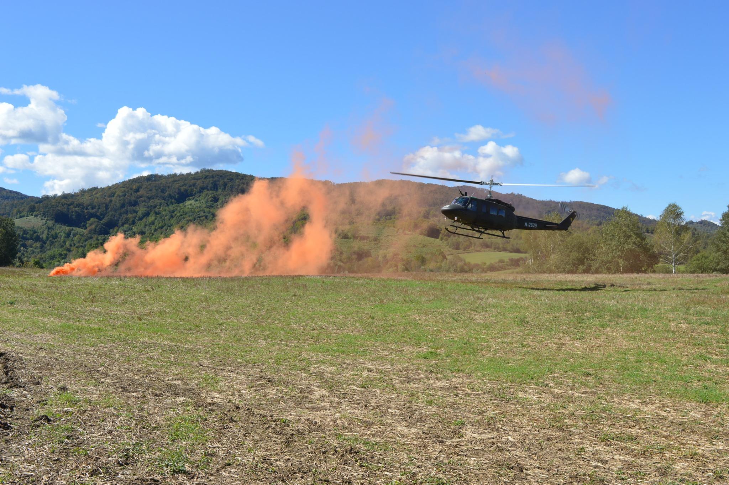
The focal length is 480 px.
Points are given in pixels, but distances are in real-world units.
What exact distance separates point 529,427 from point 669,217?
79.6 meters

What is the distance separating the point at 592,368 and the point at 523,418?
679 cm

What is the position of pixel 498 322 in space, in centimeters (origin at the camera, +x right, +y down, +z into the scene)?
(660, 393, 2358)

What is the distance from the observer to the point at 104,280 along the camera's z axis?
36.7 meters

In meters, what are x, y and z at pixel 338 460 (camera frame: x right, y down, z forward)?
(-0.44, 3.67, 8.05)

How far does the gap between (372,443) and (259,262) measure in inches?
2368

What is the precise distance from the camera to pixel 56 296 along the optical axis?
1099 inches

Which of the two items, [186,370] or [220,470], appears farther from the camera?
[186,370]

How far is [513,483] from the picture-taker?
7.45 m

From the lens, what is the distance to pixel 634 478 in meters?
7.79

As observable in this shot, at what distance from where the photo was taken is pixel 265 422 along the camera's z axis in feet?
32.1

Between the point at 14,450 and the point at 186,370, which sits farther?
the point at 186,370

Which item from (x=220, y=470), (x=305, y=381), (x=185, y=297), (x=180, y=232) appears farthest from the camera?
(x=180, y=232)

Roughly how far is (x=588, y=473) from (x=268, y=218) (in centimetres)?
6248

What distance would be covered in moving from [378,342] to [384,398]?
7620mm

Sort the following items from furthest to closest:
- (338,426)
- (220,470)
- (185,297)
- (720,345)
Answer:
(185,297) → (720,345) → (338,426) → (220,470)

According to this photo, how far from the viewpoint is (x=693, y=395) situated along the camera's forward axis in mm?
12914

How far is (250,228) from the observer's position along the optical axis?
2657 inches

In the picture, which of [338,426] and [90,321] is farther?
[90,321]

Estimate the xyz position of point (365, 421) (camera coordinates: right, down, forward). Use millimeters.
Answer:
(19, 3743, 10047)

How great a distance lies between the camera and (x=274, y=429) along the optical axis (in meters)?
9.38

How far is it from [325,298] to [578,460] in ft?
75.0

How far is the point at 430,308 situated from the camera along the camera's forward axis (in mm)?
27016
